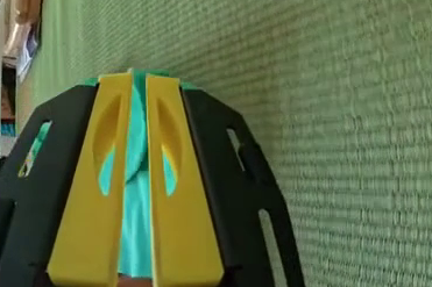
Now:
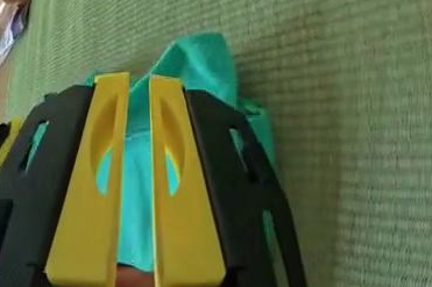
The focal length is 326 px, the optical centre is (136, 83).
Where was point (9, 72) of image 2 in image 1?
[30, 88]
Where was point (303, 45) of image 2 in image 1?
[237, 36]
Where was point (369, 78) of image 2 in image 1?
[286, 57]
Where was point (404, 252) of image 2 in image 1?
[329, 209]
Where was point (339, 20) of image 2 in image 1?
[261, 10]
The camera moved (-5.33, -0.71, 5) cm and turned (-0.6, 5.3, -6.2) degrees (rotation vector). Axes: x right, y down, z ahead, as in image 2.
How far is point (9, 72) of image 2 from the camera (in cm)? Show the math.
In image 1: (30, 88)
Lens distortion: too large to triangulate
Estimated depth ~ 97.0 cm
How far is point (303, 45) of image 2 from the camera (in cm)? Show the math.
In image 1: (237, 36)
Lens distortion: too large to triangulate
Estimated depth ~ 20.4 cm
